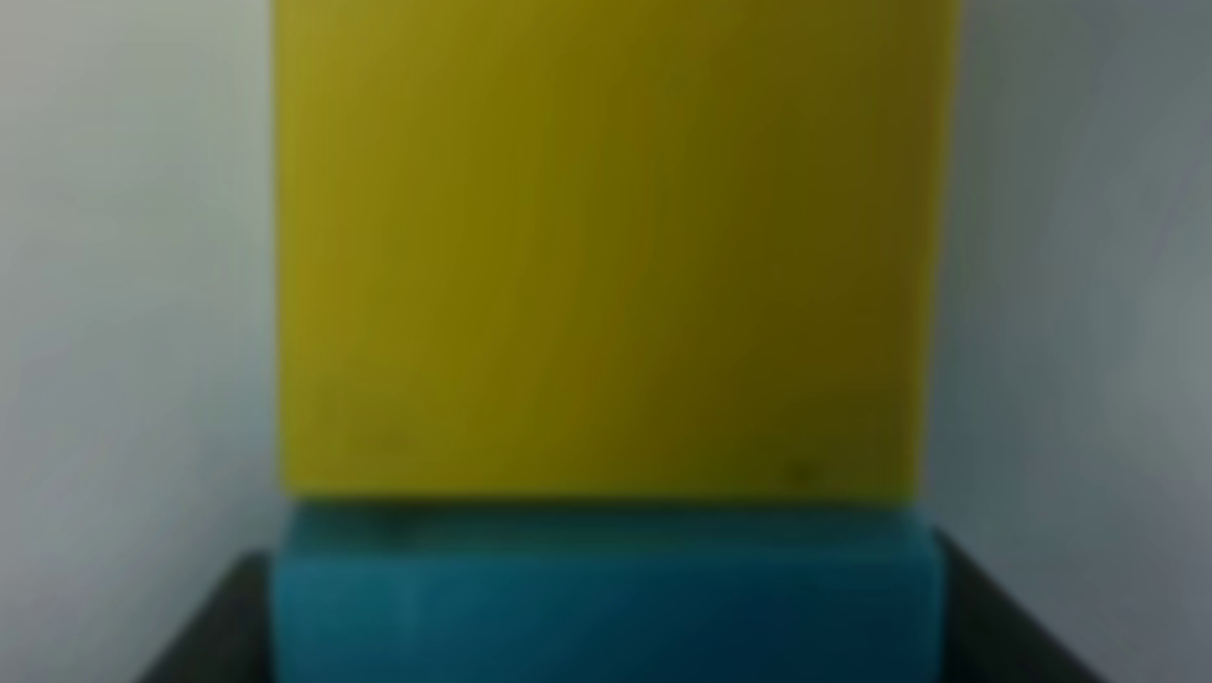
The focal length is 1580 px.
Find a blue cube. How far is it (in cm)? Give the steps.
Pixel: (598, 673)
Opposite edges: (273, 673), (938, 673)
Size in pixels = 938 − 273 = 665 px
True size ≈ 4.4 cm
Depth = focal length × true size / size in pixels = 1580 × 4.4 / 665 = 10.5 cm
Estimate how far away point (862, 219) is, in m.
0.10
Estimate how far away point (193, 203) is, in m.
0.13
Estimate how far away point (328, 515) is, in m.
0.11
